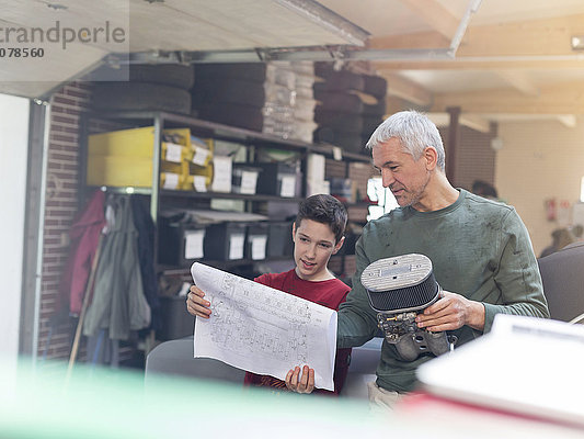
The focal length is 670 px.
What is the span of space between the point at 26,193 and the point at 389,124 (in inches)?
119

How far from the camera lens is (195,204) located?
220 inches

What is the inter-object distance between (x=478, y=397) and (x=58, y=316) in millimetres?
4480

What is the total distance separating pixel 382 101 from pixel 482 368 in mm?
7007

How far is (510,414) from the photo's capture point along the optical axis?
514 millimetres

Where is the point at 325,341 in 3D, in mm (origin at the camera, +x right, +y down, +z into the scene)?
(101, 363, 1996)

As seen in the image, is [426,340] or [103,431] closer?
[103,431]

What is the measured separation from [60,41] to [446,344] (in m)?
2.50

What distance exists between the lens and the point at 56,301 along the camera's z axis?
4.63 m

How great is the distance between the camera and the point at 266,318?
6.80 feet

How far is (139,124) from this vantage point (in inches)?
198

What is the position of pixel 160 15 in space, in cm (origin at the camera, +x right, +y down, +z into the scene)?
(-63, -97, 319)

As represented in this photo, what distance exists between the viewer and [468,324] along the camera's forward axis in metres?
1.88

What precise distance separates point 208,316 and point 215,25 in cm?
176

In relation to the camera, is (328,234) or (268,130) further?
(268,130)

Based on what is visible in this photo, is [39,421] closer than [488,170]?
Yes

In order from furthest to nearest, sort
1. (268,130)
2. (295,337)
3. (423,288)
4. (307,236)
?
(268,130) → (307,236) → (295,337) → (423,288)

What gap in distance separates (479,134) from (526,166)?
1.35 metres

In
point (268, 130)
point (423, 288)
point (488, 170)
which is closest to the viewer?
point (423, 288)

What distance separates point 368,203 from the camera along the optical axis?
24.5 feet

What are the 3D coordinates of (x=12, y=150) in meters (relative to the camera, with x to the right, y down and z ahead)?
(-1.82, -0.45, 4.37)

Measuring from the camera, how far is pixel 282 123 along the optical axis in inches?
245

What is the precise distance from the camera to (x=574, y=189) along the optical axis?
14.1 meters
